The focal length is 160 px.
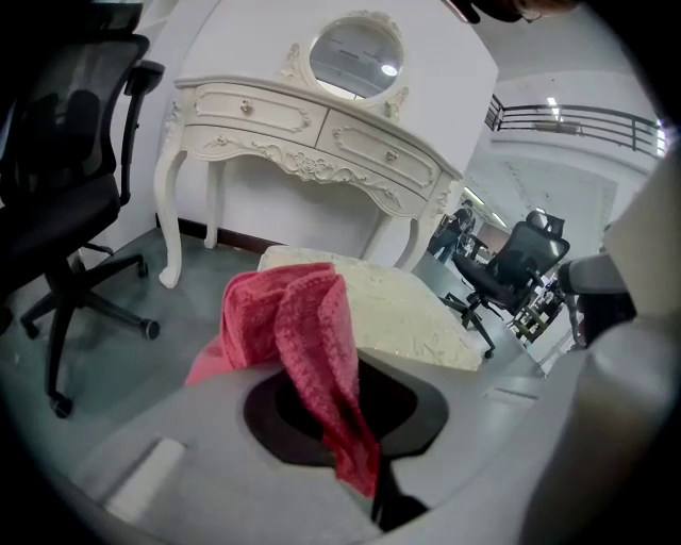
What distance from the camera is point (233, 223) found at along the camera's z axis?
2.778 ft

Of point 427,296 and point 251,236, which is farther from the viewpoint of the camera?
point 251,236

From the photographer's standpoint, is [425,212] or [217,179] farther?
[217,179]

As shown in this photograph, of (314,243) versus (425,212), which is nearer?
(425,212)

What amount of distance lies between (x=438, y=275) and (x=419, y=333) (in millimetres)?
2319

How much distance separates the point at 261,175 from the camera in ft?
2.425

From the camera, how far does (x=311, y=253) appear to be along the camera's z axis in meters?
0.268

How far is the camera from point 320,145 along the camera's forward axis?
0.376m

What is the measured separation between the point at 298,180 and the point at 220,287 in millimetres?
677

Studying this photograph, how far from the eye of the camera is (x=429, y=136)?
70.5 centimetres

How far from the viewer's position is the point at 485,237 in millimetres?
4867

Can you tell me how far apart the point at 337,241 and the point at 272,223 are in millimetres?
412

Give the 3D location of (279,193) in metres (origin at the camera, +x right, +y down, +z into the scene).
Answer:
(-0.332, -0.415, 0.807)

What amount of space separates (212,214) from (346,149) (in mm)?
765

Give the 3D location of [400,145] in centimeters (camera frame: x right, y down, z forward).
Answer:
(17.9, -35.9, 38.1)

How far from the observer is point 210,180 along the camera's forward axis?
0.602 metres

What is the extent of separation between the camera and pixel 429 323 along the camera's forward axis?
223 mm

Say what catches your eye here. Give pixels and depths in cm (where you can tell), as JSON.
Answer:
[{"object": "cloth", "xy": [303, 339]}, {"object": "seat", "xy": [393, 313], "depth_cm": 21.6}, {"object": "white ornate dressing table", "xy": [310, 144], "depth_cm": 37.0}]
